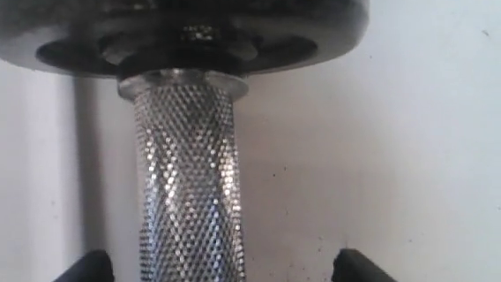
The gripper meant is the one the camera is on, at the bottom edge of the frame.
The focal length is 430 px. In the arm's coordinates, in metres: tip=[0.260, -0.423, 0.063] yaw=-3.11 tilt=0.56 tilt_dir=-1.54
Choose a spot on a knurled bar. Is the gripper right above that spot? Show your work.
Knurled bar: at (188, 239)
Going straight down, the gripper lands at: (223, 281)
Offset right in the picture ≈ -0.008 m
Offset up in the picture ≈ 0.010 m
Picture right, in the arm's axes = (cos(yaw), sin(yaw)) = (cos(-3.11), sin(-3.11)) = (-1.000, -0.032)
Picture up, in the arm's axes = (-sin(yaw), cos(yaw)) = (0.032, -1.000)
Move = offset right × picture right + offset up × picture up = -0.008 × (-1.000, -0.032) + 0.010 × (0.032, -1.000) = (0.008, -0.010) m
New position = tip + move = (0.260, -0.423) + (0.008, -0.010) = (0.268, -0.433) m
Length of the move = √(0.008² + (-0.010)²) = 0.013 m
Lined up (within 0.02 m)? 0.013 < 0.02, so yes
